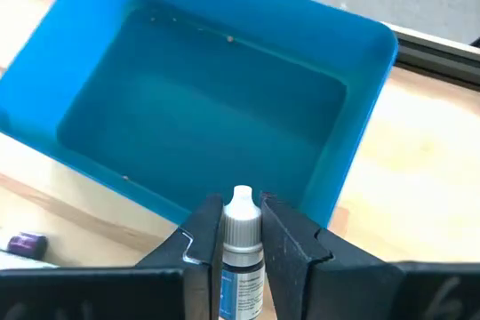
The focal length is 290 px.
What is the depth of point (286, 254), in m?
0.073
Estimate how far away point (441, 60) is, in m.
0.252
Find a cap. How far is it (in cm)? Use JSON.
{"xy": [243, 222], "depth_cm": 9.4}
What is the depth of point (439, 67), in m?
0.253
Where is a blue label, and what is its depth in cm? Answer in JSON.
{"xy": [229, 284], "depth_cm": 10.0}
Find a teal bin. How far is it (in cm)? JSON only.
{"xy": [189, 98], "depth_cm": 26.9}
